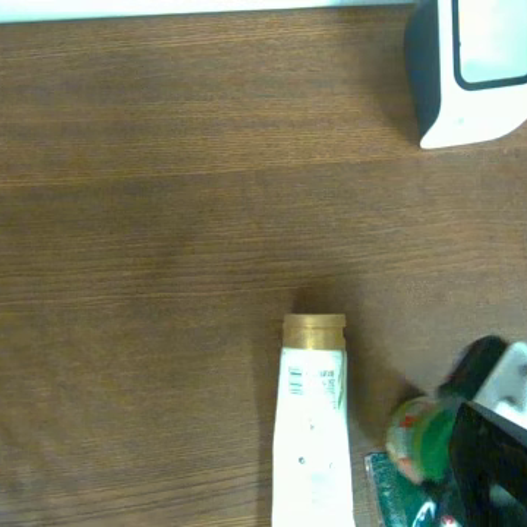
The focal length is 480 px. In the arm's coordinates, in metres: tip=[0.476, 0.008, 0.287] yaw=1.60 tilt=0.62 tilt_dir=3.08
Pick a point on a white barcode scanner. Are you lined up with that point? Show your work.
White barcode scanner: pixel (473, 38)
Going straight down, the gripper lands at: (193, 363)
Gap right in the picture: about 0.205 m
Gap up in the picture: about 0.246 m
Picture right, in the arm's axes = (cos(yaw), sin(yaw)) = (cos(1.60), sin(1.60)) = (-0.029, 1.000)
Picture up, in the arm's axes = (-sin(yaw), cos(yaw)) = (-1.000, -0.029)
Move = gap right * picture right + gap up * picture up = 0.205 * (-0.029, 1.000) + 0.246 * (-1.000, -0.029) = (-0.252, 0.198) m
Goal = tip + move = (0.476, 0.008) + (-0.252, 0.198) = (0.224, 0.206) m
Distance to move = sqrt((-0.252)^2 + 0.198^2) = 0.320 m
Lined up (within 0.02 m)? 0.320 >= 0.02, so no
